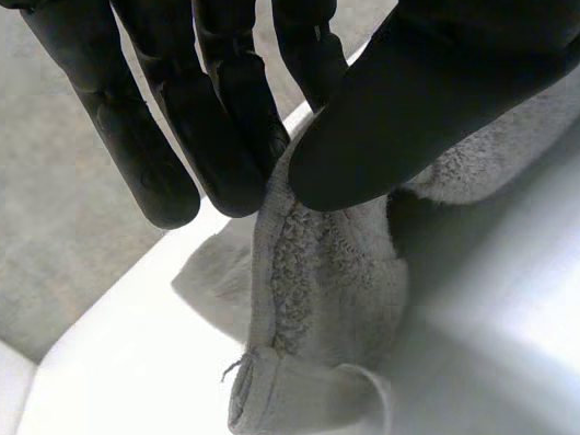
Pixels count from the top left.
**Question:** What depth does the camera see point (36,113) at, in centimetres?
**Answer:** 56.6 centimetres.

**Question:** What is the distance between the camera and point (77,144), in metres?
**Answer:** 0.591 metres.

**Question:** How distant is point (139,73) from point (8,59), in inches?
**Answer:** 6.3 inches.

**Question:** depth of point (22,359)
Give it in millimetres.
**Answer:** 584 millimetres.

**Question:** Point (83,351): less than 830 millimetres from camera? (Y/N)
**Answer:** Y.

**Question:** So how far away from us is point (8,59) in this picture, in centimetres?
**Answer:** 54.5 centimetres.

